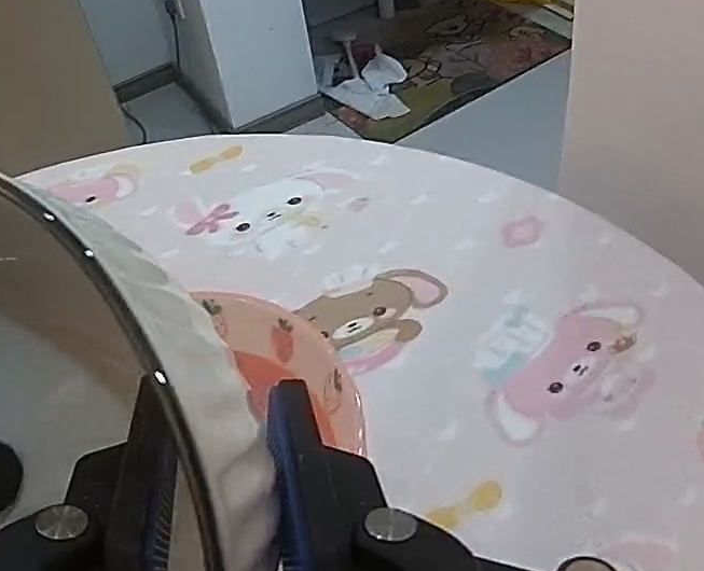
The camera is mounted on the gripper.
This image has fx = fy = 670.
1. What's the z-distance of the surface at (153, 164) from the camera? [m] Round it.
0.41
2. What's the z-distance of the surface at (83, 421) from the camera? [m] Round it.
0.13
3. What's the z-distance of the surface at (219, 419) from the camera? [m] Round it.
0.09
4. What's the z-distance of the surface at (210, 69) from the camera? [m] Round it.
1.46
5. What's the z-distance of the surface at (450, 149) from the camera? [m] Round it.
1.51
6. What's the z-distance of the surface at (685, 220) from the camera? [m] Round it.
0.44
